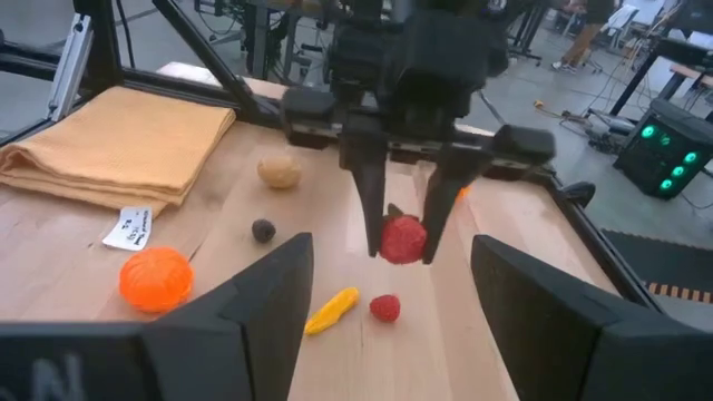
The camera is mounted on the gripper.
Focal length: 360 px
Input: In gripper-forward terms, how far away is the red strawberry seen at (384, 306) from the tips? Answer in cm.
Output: 16.9 cm.
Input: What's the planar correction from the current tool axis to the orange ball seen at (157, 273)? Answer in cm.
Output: Left by 16.3 cm, then down by 9.6 cm.
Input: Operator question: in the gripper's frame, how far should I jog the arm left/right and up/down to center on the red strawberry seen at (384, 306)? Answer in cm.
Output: Right by 1.5 cm, then down by 14.8 cm.
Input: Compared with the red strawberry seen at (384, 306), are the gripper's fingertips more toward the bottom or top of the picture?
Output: Top.
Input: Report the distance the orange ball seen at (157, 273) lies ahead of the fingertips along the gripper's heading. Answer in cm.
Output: 14.1 cm.
